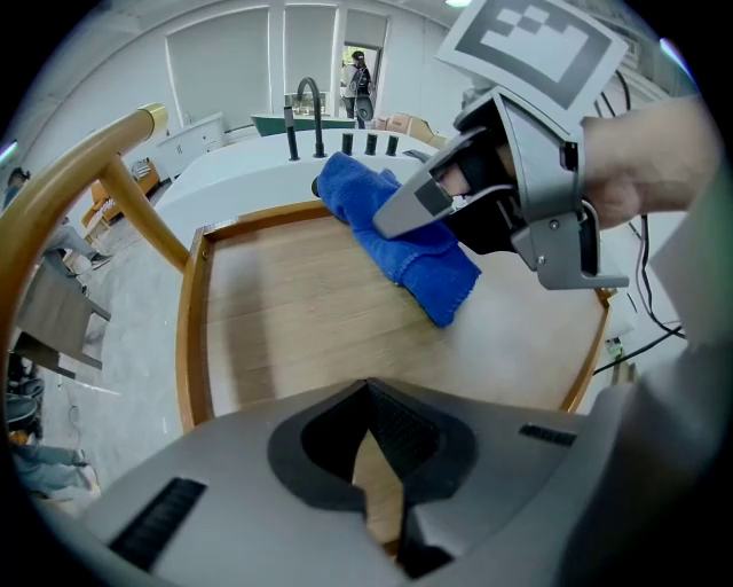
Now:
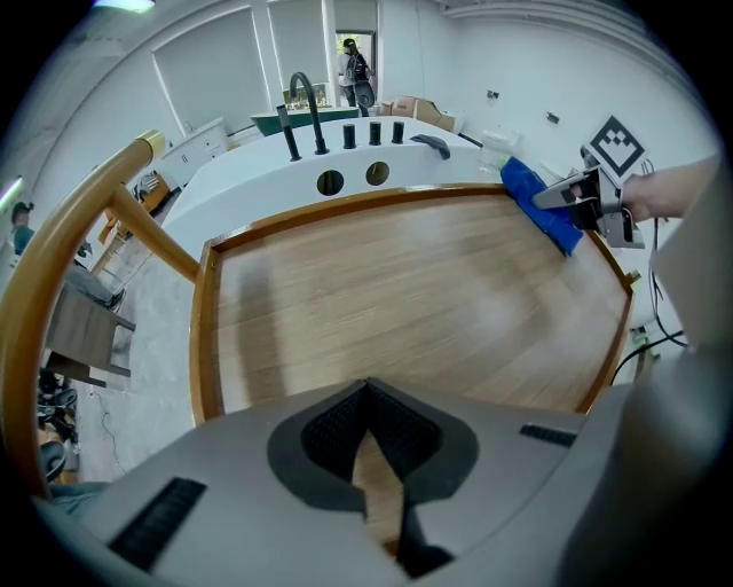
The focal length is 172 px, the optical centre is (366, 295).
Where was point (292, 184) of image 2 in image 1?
[289, 182]
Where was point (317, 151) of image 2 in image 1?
[316, 155]
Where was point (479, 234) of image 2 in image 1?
hidden
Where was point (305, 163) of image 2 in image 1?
[303, 164]
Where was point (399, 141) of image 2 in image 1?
[392, 154]
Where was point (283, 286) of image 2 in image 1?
[280, 282]
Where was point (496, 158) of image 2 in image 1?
hidden
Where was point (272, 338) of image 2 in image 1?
[266, 336]
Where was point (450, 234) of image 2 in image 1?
hidden
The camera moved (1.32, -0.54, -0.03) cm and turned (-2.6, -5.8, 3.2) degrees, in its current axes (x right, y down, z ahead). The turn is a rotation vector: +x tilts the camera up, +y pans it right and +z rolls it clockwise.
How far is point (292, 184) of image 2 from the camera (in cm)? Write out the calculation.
Same point in image 1: (289, 182)
Lens distortion: too large to triangulate
Depth: about 53.2 cm
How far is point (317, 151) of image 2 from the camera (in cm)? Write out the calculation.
Same point in image 1: (316, 155)
Lens distortion: too large to triangulate
Depth: about 50.1 cm
